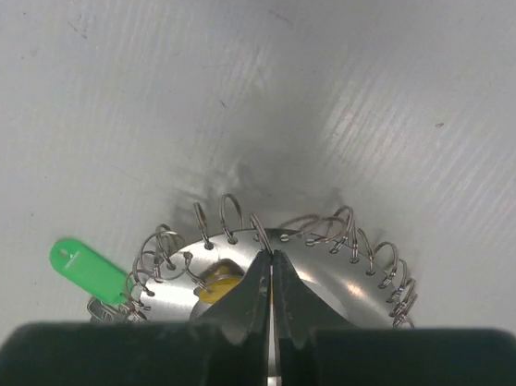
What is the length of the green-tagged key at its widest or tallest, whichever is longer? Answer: 1.7 inches
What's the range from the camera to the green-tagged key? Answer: 7.7 inches
